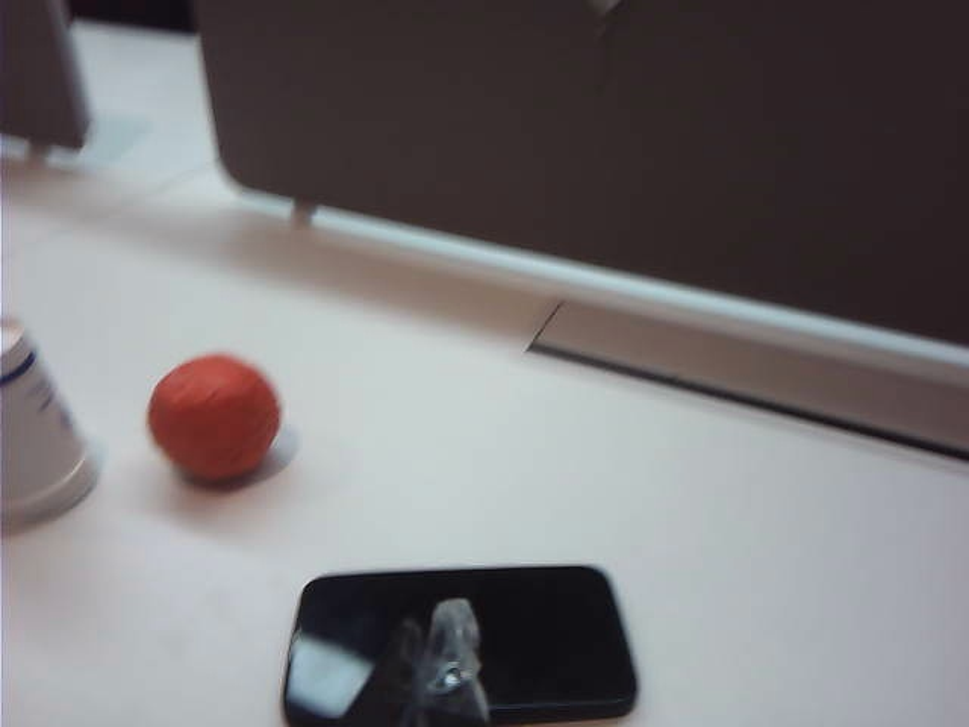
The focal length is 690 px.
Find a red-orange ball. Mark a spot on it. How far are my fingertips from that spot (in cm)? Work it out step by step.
Where the fingertips would meet: at (428, 629), depth ≈ 9.6 cm
Red-orange ball: at (214, 409), depth ≈ 39.8 cm
Ahead = object depth - fingertip depth = 39.8 - 9.6 = 30.2 cm
Right of the fingertips ≈ -15.2 cm
Down from the fingertips ≈ -0.9 cm
Straight-line distance = sqrt(ahead^2 + right^2 + down^2) = sqrt(30.2^2 + (-15.2)^2 + (-0.9)^2) = 33.8 cm
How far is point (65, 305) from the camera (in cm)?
60.2
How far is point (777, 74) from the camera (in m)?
0.508
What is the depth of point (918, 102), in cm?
48.3
